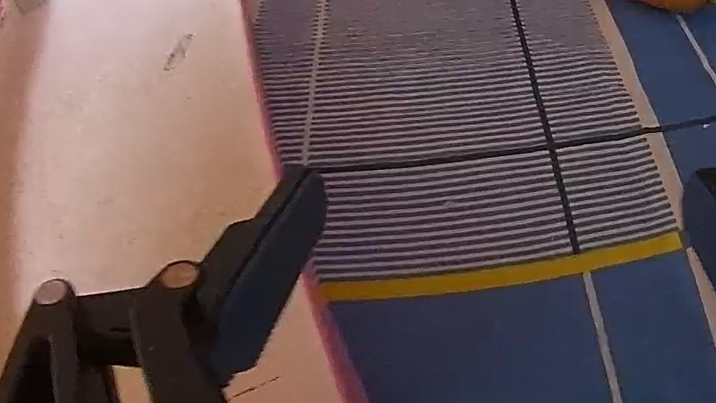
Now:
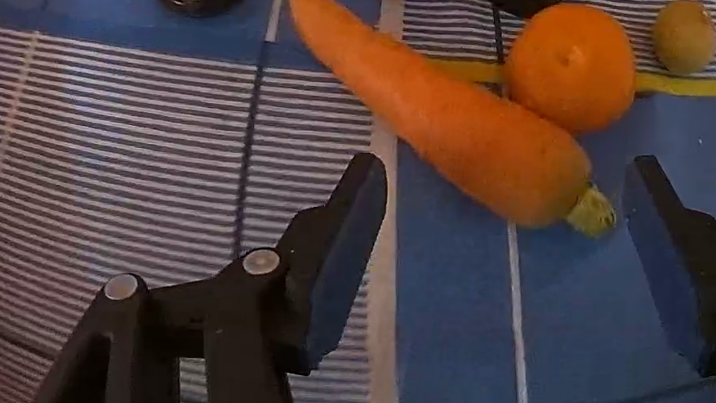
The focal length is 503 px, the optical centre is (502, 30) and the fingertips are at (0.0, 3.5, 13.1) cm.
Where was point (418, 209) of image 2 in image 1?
[626, 19]
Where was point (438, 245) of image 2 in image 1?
[644, 33]
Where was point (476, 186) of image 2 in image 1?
out of view
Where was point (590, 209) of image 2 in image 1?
out of view
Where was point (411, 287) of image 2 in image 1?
[638, 55]
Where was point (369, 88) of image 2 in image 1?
out of view
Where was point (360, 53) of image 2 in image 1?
out of view
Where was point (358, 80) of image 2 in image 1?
out of view
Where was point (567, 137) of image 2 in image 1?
out of view
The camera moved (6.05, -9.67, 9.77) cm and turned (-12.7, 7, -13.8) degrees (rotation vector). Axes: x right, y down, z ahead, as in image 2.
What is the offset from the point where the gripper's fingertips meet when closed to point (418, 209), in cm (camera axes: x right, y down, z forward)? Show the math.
Match in image 1: (626, 19)
Lens distortion: small
Without the rotation = (626, 19) rotated by (12.7, -7, 13.8) degrees = (577, -69)
Parallax in y = -69 - 209 = -278 px
Pixels from centre = -69 - 30 = -99 px
Depth = (focal length · move down - pixels from centre · move ahead) / parallax = (503 · (-9.67) - (-99) · 9.77) / (-278) = (-4864.01 - (-967.23)) / (-278) = -3896.78 / (-278) = 14.0 cm
Right of the camera ≈ -2.5 cm
Down from the camera ≈ 5.3 cm
From the fingertips = (right, down, depth) - fingertips = (-2.5, 5.3, 14.0) - (0.0, 3.5, 13.1) = (-2.5, 1.8, 0.9) cm
Between the fingers? no
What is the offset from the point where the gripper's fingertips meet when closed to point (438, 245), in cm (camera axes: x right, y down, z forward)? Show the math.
Match in image 1: (644, 33)
Lens distortion: large, but it mostly cancels out here
Without the rotation = (644, 33) rotated by (12.7, -7, 13.8) degrees = (590, -51)
Parallax in y = -51 - 245 = -296 px
Pixels from centre = -51 - 30 = -81 px
Depth = (focal length · move down - pixels from centre · move ahead) / parallax = (503 · (-9.67) - (-81) · 9.77) / (-296) = (-4864.01 - (-791.37)) / (-296) = -4072.64 / (-296) = 13.8 cm
Right of the camera ≈ -1.9 cm
Down from the camera ≈ 6.3 cm
From the fingertips = (right, down, depth) - fingertips = (-1.9, 6.3, 13.8) - (0.0, 3.5, 13.1) = (-1.9, 2.8, 0.7) cm
Between the fingers? no
